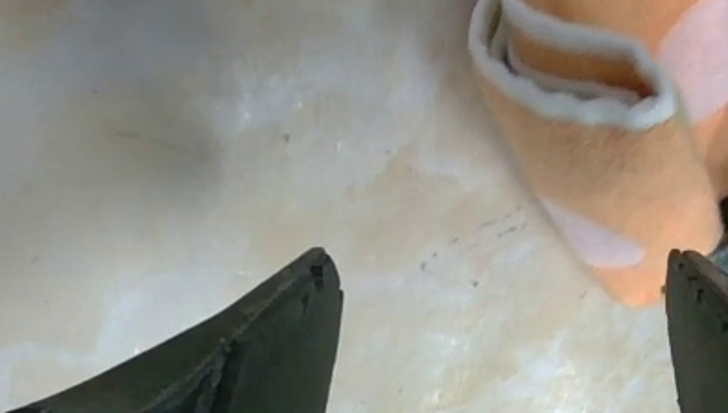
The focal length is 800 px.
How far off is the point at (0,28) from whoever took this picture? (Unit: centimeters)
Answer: About 13.7 centimeters.
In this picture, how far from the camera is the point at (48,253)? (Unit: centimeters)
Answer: Its depth is about 16.2 centimeters.
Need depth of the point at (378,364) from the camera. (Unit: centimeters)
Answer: I'd estimate 22.1 centimeters.
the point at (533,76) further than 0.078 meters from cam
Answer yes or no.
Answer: yes
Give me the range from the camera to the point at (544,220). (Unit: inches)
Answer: Close to 8.8 inches.
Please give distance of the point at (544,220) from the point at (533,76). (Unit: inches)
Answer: I get 2.8 inches.
